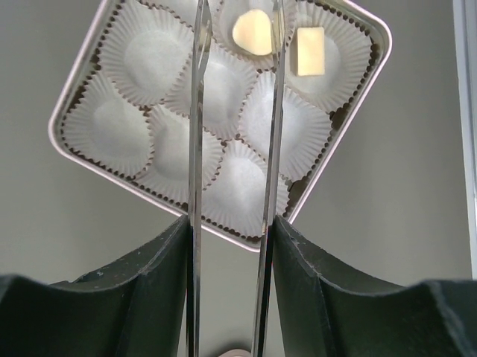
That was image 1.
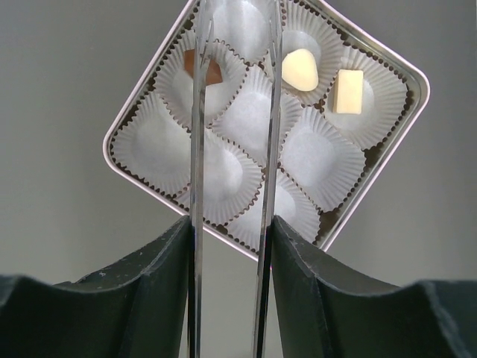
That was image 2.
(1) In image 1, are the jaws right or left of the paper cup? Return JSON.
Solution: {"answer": "right"}
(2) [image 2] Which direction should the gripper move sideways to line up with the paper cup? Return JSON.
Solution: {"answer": "left"}
